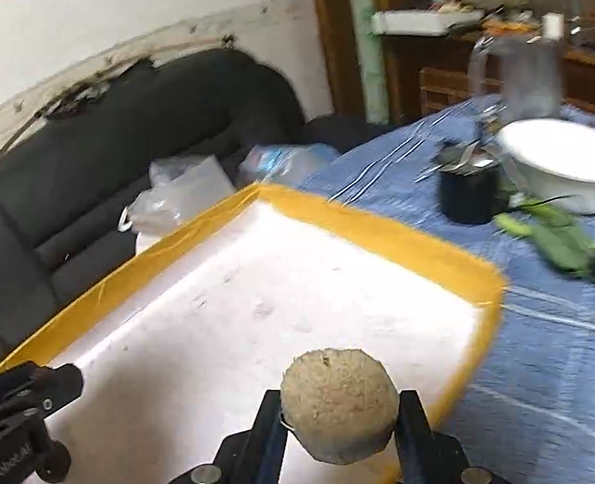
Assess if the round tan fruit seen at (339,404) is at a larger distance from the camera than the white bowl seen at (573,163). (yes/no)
No.
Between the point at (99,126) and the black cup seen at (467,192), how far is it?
Roughly 82 cm in a straight line.
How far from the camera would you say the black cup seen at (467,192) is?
I'd say 28 cm.
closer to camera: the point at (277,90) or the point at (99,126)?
Pretty sure it's the point at (99,126).
